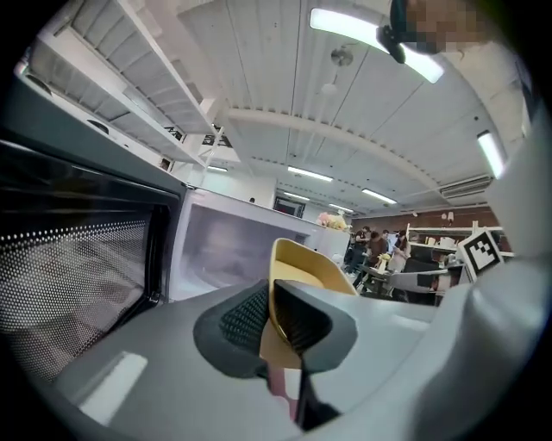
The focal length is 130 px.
Distance of the point at (286, 189) from the lens?

4.49 m

What distance separates the point at (348, 195) from the camera?

3.95 m

Work out how far the point at (262, 169) is from the camera's viewpoint.

4.13 m

Say whether the point at (342, 197) sits closer to the lens than the point at (219, 118) does. Write 1 for yes and 0 for no.

0

How far off is the point at (312, 121) from whoever took this picture?

1.92 m

